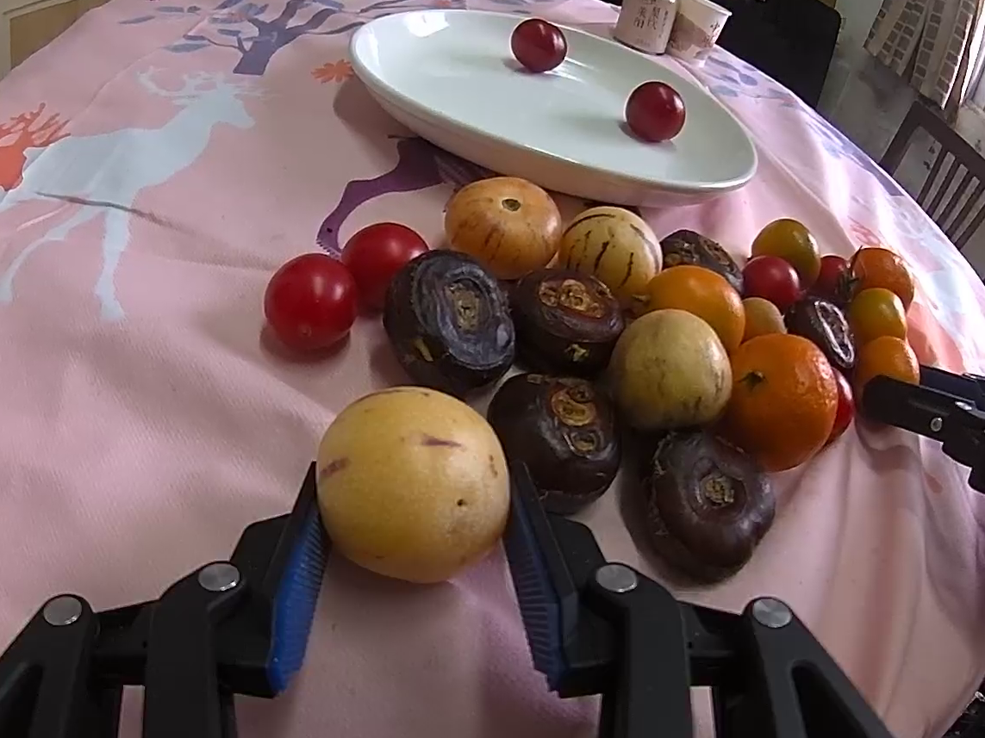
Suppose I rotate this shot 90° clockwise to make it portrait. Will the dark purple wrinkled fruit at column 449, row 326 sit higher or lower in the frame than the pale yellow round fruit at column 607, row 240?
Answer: higher
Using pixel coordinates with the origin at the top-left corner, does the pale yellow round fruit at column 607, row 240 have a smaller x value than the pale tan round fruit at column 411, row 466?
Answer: no
